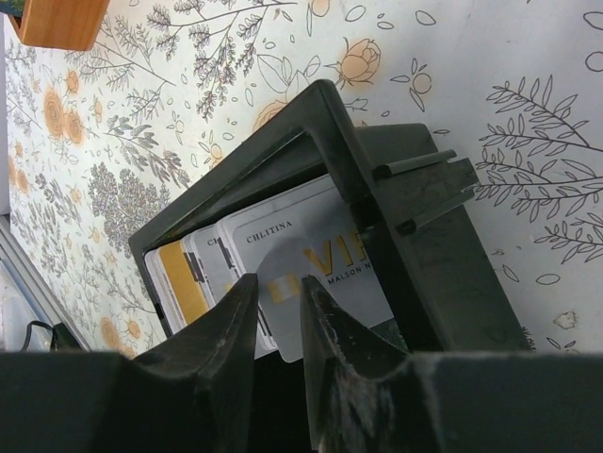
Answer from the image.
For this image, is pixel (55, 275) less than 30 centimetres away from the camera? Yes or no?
no
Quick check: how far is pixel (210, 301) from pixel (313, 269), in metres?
0.041
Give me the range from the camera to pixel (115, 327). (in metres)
0.386
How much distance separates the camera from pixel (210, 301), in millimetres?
153
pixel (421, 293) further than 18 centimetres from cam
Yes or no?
no
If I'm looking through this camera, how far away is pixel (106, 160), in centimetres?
32.6
